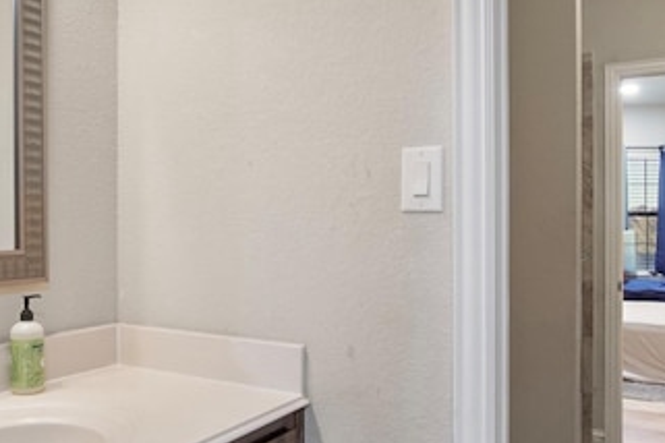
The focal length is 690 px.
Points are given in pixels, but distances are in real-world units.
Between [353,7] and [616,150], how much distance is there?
9.06 feet

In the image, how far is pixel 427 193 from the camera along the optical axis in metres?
1.34

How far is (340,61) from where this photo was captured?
143cm

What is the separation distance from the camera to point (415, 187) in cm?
135

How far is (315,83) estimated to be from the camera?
1456 millimetres

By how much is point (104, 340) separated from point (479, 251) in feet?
2.99

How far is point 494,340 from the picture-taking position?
1307mm

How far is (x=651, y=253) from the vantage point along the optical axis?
842cm

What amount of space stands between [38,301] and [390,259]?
0.78 m

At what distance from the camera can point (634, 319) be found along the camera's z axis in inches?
210

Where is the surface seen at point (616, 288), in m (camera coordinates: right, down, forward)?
(1.45, 0.35, 3.77)

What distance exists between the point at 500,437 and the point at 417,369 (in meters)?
0.19

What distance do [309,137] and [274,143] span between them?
86 millimetres

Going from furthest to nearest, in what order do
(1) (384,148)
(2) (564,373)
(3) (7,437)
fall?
(2) (564,373), (1) (384,148), (3) (7,437)

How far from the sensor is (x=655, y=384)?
17.0 feet

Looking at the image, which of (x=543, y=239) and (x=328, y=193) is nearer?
(x=328, y=193)

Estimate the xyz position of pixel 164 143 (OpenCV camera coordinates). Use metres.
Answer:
(-0.41, -0.19, 1.63)

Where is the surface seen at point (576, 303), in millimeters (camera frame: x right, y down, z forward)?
(779, 268, 2345)

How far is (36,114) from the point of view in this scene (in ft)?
4.80

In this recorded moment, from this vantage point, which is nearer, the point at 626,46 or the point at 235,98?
the point at 235,98

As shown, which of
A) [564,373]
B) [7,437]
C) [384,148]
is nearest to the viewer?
[7,437]

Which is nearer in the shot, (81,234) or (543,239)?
(81,234)

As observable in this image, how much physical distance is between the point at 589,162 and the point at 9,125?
2922 mm
